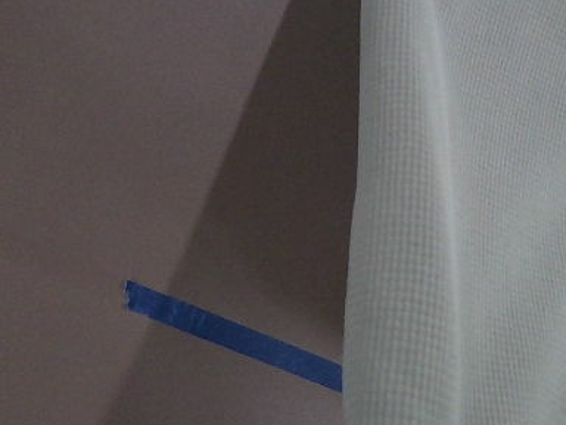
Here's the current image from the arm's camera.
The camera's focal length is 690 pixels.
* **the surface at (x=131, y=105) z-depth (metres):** 0.25
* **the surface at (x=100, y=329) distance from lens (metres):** 0.26
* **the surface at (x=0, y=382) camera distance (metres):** 0.26
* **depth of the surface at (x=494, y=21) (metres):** 0.25
